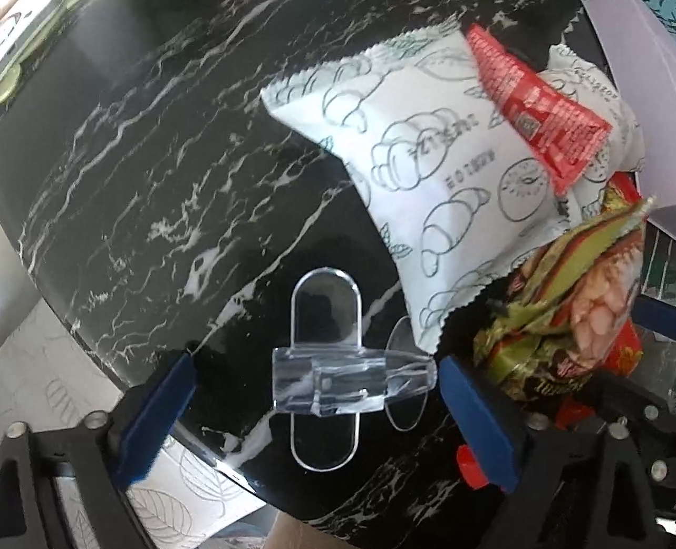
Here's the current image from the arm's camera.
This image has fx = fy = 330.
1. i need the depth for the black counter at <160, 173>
Around 0.111 meters.
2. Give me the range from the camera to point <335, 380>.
0.101 meters, roughly.
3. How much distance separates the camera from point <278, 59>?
About 0.118 meters.
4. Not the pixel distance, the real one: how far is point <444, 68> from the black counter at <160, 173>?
approx 0.110 meters
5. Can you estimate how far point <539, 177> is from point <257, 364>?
About 0.121 meters apart.
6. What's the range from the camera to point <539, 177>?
About 0.092 meters from the camera.
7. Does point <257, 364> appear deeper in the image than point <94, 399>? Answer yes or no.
no
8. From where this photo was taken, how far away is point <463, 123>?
I'd say 0.079 meters.
